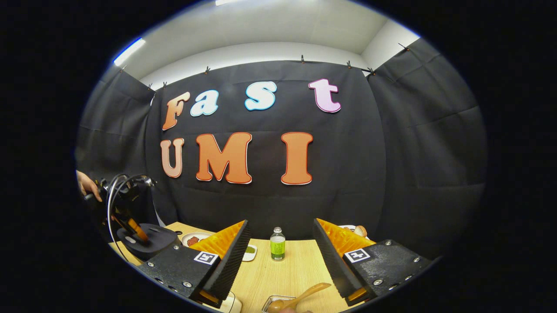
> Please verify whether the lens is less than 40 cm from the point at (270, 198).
No.
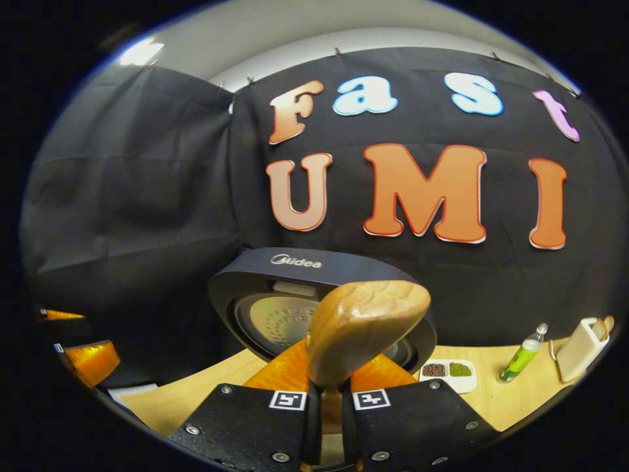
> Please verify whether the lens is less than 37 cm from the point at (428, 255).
No.
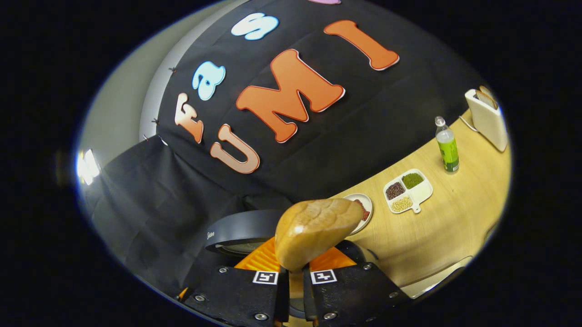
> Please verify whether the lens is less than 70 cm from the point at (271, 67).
Yes.
